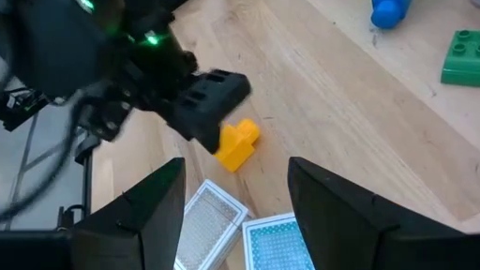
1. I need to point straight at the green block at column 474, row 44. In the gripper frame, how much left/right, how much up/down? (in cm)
right: 22.5 centimeters / up: 2.3 centimeters
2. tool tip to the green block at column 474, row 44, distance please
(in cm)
28.5 centimeters
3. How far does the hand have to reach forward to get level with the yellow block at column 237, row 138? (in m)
0.206 meters
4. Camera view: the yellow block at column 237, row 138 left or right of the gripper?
right
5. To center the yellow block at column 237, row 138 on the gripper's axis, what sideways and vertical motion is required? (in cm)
right: 2.3 centimeters / down: 8.2 centimeters
